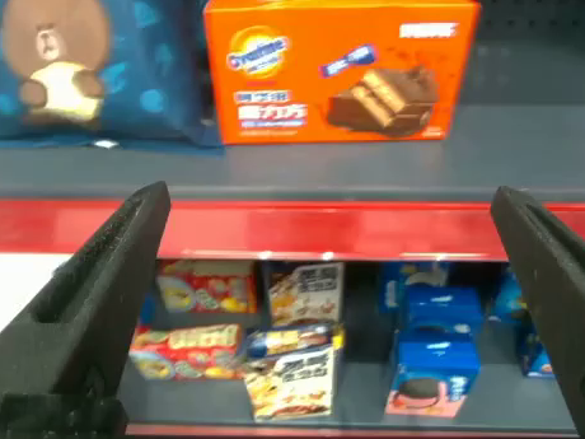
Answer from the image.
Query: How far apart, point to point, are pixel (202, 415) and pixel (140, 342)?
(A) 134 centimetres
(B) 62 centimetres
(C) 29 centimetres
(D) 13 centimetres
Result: D
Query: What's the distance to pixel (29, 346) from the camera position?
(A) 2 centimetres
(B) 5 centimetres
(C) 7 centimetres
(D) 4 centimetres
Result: C
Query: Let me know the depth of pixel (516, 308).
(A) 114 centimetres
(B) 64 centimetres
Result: B
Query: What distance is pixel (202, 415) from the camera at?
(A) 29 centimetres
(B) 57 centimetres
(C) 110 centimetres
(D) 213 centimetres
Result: B
